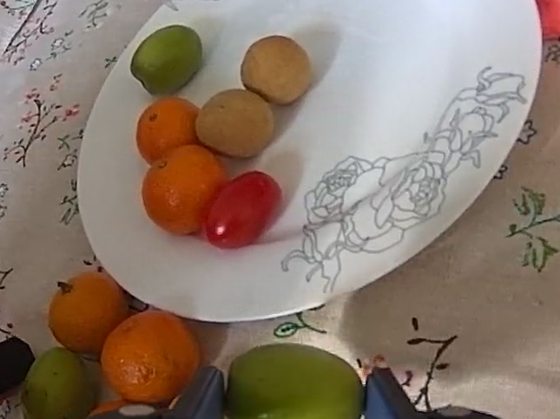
Input: Depth estimate for the green fruit @ <287, 393>, please.
Output: Roughly 132 millimeters from the viewpoint.
Input: Verify: width of the brown fruit @ <234, 123> > 39 millimeters? (Y/N)
Output: N
